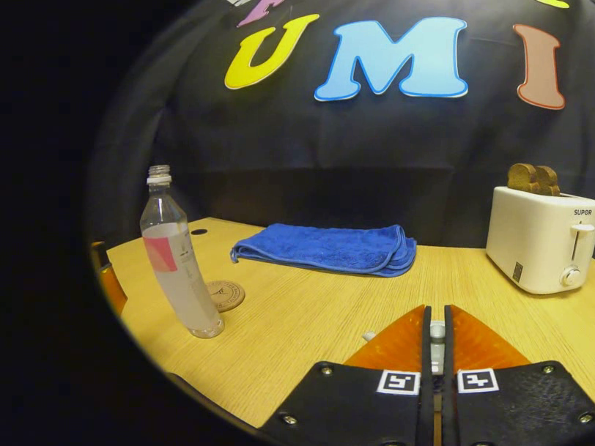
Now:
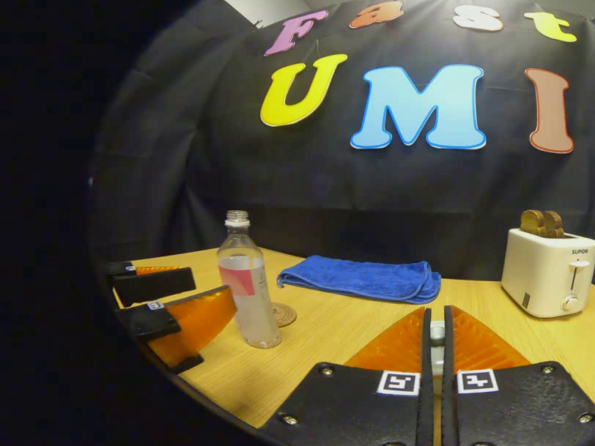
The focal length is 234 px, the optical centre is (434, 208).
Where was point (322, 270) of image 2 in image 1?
[280, 240]
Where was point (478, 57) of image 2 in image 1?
[462, 12]
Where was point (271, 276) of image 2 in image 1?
[223, 249]
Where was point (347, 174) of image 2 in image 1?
[311, 130]
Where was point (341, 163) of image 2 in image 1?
[305, 119]
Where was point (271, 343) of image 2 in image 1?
[214, 332]
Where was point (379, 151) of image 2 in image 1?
[346, 103]
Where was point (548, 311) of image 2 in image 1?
[544, 286]
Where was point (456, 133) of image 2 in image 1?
[433, 81]
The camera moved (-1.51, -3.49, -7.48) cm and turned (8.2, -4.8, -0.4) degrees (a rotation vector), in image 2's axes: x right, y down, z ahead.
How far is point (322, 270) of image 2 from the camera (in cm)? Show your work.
In image 1: (280, 240)
Lens distortion: too large to triangulate
Depth by eye ≈ 47.4 cm
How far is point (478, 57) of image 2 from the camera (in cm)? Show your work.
In image 1: (462, 12)
Lens distortion: too large to triangulate
Depth by eye ≈ 56.9 cm
